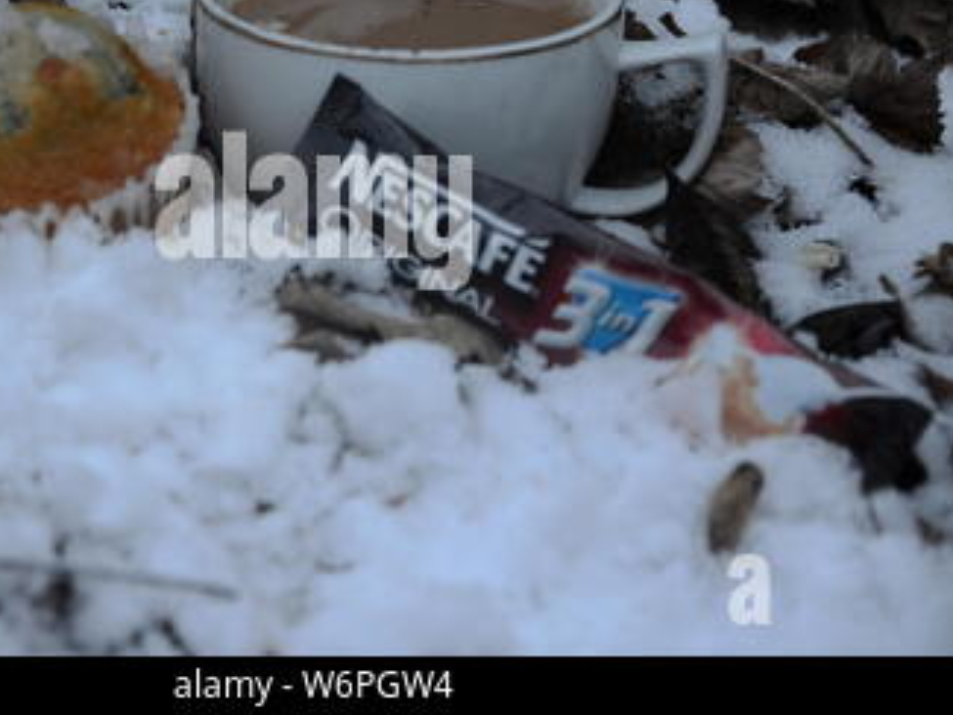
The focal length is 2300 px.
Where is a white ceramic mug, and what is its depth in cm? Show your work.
Location: (447, 86)
Endpoints: (194, 21), (722, 115)
Span in the image = √((722 − 194)² + (115 − 21)²) = 536 px
Real span ≈ 11.4 cm
Distance from the camera = focal length × real span ÷ span in the image = 2300 × 11.4 ÷ 536 = 48.9 cm
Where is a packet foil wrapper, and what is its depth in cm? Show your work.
Location: (584, 288)
Endpoints: (303, 147), (925, 476)
Span in the image = √((925 − 303)² + (476 − 147)²) = 704 px
Real span ≈ 14.1 cm
Distance from the camera = focal length × real span ÷ span in the image = 2300 × 14.1 ÷ 704 = 46.1 cm
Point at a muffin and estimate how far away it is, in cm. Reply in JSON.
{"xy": [36, 121], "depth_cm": 46.9}
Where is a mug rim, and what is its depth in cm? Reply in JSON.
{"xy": [394, 51], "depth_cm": 47.7}
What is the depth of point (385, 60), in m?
0.48
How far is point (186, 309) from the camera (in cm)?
46.4
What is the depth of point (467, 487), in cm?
43.2
